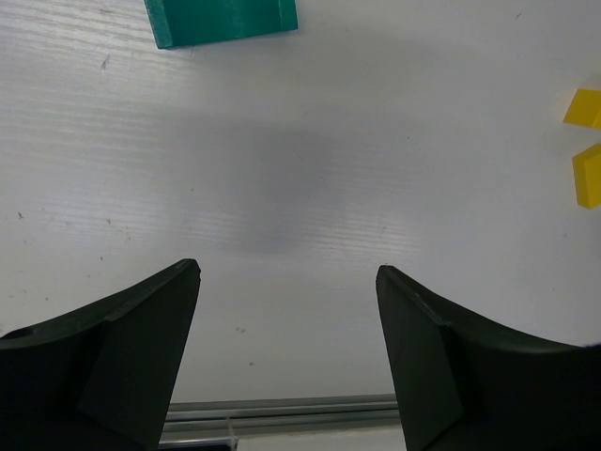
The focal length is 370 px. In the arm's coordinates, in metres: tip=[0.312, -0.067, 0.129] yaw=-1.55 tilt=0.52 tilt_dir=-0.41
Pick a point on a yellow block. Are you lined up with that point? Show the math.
Yellow block: pixel (587, 163)
Where the gripper would land: (253, 186)
Error right in the image: about 0.268 m
Error up in the image: about 0.005 m
Image right, in the arm's axes = (cos(yaw), sin(yaw)) = (cos(-1.55), sin(-1.55)) = (0.021, -1.000)
Image up, in the arm's axes = (-sin(yaw), cos(yaw)) = (1.000, 0.021)
Move = error right * image right + error up * image up = 0.268 * (0.021, -1.000) + 0.005 * (1.000, 0.021) = (0.011, -0.268) m
Goal = tip + move = (0.312, -0.067) + (0.011, -0.268) = (0.323, -0.335) m
Length of the move = sqrt(0.011^2 + (-0.268)^2) = 0.268 m
Lined up (within 0.02 m)? 0.268 >= 0.02, so no
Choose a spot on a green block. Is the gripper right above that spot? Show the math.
Green block: pixel (182, 23)
Where the gripper would land: (253, 186)
Error right in the image: about -0.035 m
Error up in the image: about 0.097 m
Image right, in the arm's axes = (cos(yaw), sin(yaw)) = (cos(-1.55), sin(-1.55)) = (0.021, -1.000)
Image up, in the arm's axes = (-sin(yaw), cos(yaw)) = (1.000, 0.021)
Move = error right * image right + error up * image up = -0.035 * (0.021, -1.000) + 0.097 * (1.000, 0.021) = (0.096, 0.037) m
Goal = tip + move = (0.312, -0.067) + (0.096, 0.037) = (0.408, -0.030) m
Length of the move = sqrt(0.096^2 + 0.037^2) = 0.103 m
Lined up (within 0.02 m)? 0.103 >= 0.02, so no
